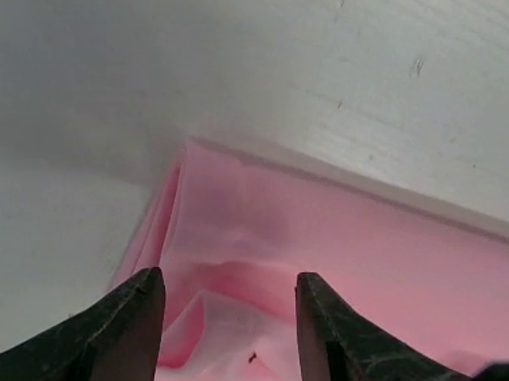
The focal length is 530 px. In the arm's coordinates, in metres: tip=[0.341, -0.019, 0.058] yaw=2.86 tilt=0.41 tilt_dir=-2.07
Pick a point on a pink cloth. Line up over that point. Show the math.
Pink cloth: at (234, 226)
Where the gripper would land: (224, 252)
Gap right in the image ≈ 0.003 m
Gap up in the image ≈ 0.007 m
Image right, in the arm's axes = (cos(yaw), sin(yaw)) = (cos(2.86), sin(2.86)) = (-0.961, 0.278)
Image up, in the arm's axes = (-sin(yaw), cos(yaw)) = (-0.278, -0.961)
Move = gap right × image right + gap up × image up = 0.003 × (-0.961, 0.278) + 0.007 × (-0.278, -0.961) = (-0.005, -0.006) m
Target = tip + move = (0.341, -0.019) + (-0.005, -0.006) = (0.336, -0.025) m
Distance to move = √((-0.005)² + (-0.006)²) = 0.008 m
Lined up to begin with (within 0.02 m)? 0.008 < 0.02, so yes
